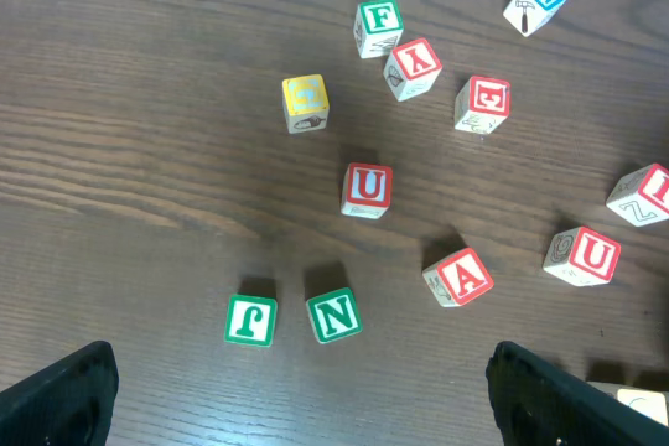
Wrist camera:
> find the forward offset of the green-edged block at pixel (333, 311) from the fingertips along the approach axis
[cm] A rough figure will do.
14
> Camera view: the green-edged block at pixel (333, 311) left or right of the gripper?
right
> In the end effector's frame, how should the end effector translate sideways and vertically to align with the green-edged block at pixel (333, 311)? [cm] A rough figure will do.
right by 2, then down by 9
